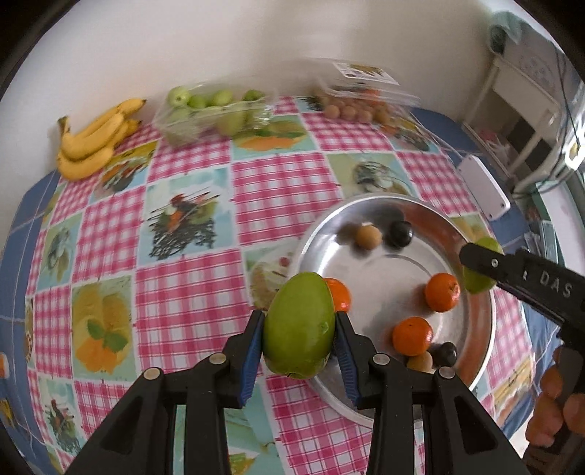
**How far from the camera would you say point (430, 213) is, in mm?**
~225 millimetres.

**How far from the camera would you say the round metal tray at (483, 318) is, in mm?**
~182 millimetres.

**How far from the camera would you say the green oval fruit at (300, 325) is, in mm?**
~98 millimetres.

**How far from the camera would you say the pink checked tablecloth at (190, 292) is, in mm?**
~199 millimetres.

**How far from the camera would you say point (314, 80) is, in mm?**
~343 millimetres.

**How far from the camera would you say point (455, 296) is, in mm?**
~180 millimetres.

